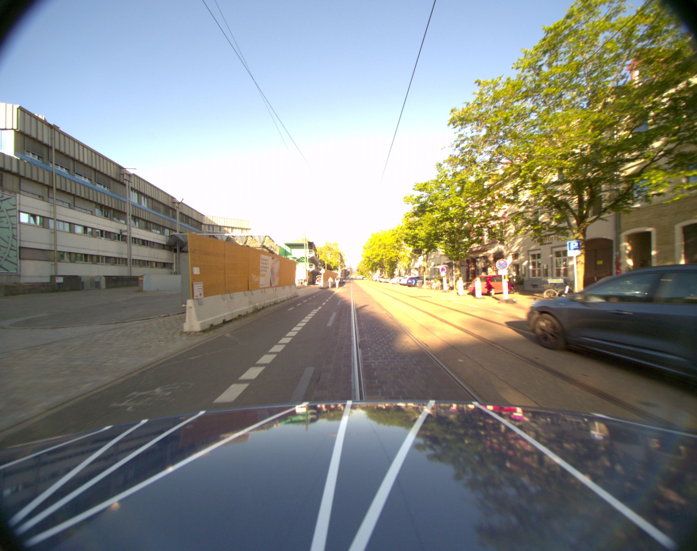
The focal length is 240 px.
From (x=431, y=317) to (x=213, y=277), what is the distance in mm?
8484

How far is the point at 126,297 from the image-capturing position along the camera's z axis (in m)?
18.0

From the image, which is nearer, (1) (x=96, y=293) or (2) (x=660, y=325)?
(2) (x=660, y=325)

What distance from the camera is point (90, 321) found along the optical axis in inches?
376

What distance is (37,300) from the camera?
15351 mm

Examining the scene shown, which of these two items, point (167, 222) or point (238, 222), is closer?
point (167, 222)

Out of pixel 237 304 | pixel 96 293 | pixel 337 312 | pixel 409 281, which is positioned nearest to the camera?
pixel 237 304

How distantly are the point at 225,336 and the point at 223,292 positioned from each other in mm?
2118

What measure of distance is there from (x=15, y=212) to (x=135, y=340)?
25.9 metres

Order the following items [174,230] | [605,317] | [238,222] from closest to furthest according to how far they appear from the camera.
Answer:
[605,317] → [174,230] → [238,222]

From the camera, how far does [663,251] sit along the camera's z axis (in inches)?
462

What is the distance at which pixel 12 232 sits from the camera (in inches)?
776

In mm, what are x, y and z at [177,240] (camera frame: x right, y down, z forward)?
(-29840, -6517, 42287)

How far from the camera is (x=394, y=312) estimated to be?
1175 cm

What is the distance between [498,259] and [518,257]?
3.51 metres

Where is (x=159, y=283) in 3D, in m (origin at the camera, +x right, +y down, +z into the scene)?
(-18.58, 0.50, 23.95)

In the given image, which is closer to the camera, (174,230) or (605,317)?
(605,317)

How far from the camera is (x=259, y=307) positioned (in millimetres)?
12178

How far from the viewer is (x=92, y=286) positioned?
24408 millimetres

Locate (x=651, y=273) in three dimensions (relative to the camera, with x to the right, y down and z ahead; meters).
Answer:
(15.03, -0.25, 12.20)

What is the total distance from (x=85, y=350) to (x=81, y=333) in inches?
110

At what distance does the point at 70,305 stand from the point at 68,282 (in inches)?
487

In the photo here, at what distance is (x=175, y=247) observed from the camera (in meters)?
42.8
